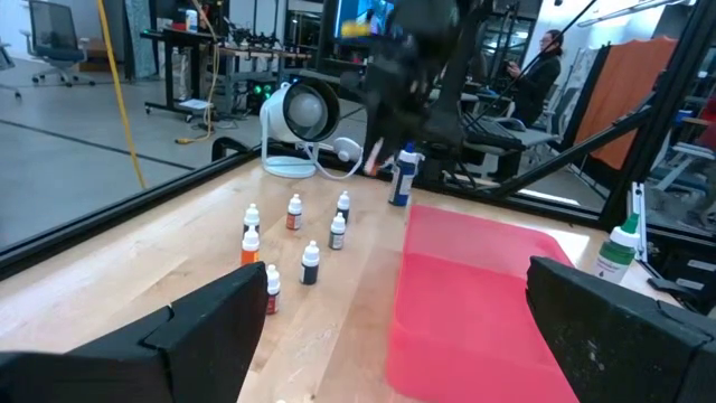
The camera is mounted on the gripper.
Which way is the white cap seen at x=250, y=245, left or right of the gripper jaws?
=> left
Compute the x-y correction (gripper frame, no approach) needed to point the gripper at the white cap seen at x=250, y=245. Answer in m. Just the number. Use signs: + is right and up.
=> [-0.128, -0.115]
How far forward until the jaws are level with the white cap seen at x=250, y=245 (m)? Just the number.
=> 0.246
